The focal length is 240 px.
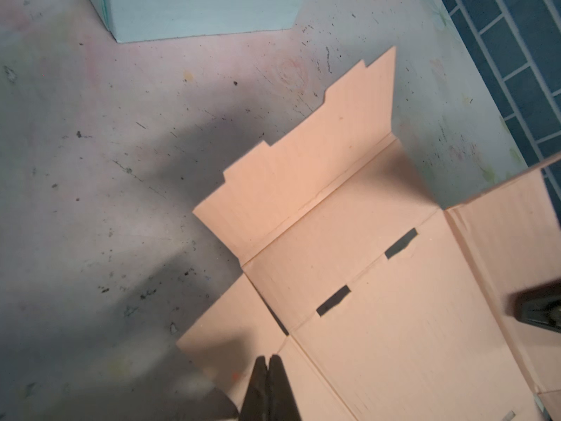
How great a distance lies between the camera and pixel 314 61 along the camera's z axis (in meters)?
0.230

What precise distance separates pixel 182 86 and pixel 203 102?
0.050ft

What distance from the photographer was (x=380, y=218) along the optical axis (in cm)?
12.8

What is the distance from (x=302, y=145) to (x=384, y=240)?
0.066m

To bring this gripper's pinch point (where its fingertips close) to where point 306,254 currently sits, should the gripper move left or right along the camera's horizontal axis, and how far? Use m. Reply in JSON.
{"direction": "right", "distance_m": 0.020}

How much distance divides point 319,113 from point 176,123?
9.1cm

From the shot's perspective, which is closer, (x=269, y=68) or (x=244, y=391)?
(x=244, y=391)

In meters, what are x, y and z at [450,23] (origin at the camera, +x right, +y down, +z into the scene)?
(0.294, -0.302, 0.458)

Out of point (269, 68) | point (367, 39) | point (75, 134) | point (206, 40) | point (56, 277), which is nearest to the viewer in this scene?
point (56, 277)

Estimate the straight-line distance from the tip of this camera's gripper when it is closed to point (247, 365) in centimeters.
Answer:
1.6

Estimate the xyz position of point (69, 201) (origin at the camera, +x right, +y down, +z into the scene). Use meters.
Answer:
(-0.099, -0.004, 0.106)

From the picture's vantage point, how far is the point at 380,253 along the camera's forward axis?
0.128 meters

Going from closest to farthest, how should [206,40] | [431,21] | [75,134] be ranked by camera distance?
[75,134]
[206,40]
[431,21]

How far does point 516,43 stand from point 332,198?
23.36 inches

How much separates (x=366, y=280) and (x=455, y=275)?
0.180ft

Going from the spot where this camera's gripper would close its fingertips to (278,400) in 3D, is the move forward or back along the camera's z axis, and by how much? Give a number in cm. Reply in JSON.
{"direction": "back", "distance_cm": 2.4}

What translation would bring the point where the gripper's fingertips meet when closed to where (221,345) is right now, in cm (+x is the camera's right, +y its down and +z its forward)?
(-1.8, -0.5, 0.5)

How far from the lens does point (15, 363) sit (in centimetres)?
8.1

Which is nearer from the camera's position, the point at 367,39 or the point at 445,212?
the point at 445,212

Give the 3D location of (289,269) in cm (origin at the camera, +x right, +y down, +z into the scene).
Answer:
(0.4, 2.9, 11.8)

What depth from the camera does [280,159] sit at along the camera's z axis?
0.101 meters

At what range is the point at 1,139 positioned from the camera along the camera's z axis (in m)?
0.101

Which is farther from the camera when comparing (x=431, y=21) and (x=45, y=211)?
(x=431, y=21)

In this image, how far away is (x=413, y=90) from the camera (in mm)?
316

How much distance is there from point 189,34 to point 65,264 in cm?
15.3

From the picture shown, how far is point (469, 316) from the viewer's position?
0.142 m

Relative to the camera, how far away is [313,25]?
0.247 meters
